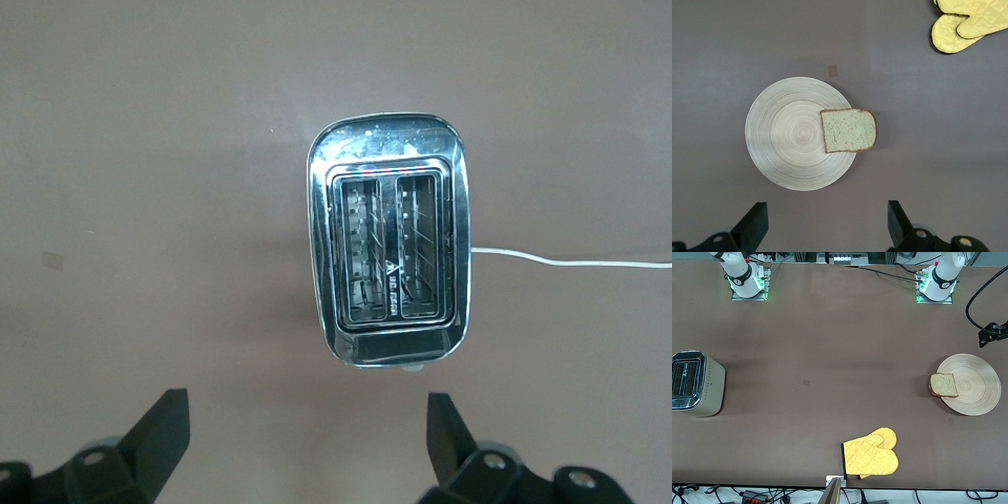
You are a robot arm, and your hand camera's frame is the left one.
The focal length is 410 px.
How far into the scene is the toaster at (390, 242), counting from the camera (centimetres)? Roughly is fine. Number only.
40
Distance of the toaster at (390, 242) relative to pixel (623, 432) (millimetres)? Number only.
550
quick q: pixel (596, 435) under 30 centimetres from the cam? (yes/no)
No
